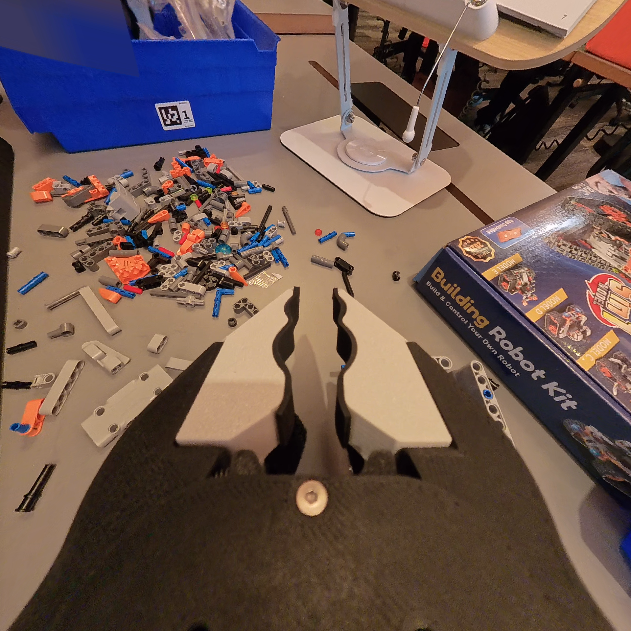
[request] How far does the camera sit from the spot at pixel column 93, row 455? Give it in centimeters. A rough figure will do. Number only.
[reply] 17
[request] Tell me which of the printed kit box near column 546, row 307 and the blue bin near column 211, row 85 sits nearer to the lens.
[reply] printed kit box
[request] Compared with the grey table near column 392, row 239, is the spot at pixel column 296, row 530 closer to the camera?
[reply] yes
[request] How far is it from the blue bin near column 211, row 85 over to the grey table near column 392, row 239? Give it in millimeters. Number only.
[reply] 292
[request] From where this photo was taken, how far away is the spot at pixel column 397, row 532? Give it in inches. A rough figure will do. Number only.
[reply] 2
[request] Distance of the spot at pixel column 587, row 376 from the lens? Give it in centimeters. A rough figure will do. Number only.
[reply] 18
